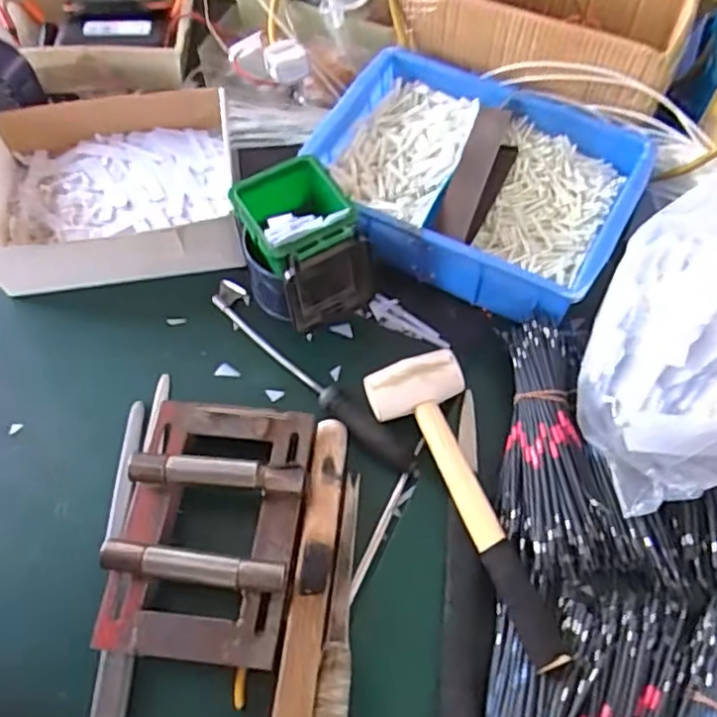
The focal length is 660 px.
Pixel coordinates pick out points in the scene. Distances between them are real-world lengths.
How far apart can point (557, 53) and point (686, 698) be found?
56.4cm

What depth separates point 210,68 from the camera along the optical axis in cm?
78.1

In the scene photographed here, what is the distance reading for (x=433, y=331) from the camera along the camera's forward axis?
63.2 centimetres

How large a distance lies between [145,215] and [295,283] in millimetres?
190

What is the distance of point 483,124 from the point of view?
60.1 centimetres

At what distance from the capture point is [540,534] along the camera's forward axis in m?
0.493

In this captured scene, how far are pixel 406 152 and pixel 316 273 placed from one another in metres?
0.184

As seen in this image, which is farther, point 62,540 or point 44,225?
point 44,225

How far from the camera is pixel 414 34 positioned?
27.23 inches

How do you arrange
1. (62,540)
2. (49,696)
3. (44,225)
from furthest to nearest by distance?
(44,225) > (62,540) > (49,696)

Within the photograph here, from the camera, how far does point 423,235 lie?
1.887 feet

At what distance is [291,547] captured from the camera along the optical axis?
1.675 ft

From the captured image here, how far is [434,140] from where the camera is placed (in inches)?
26.03

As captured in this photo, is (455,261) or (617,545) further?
(455,261)

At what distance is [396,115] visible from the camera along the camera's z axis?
2.233 feet

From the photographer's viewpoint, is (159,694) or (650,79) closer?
(159,694)

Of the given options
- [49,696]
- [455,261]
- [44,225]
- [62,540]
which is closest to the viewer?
[49,696]

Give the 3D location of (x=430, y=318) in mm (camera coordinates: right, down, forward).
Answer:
(70, -39, 638)

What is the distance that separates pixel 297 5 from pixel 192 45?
0.132 metres

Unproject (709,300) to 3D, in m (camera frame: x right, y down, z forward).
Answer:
(0.225, -0.037, 0.422)

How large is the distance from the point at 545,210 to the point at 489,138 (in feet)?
0.292

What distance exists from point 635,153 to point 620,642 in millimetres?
447

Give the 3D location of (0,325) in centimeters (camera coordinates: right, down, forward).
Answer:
(-34.7, -3.2, 63.7)
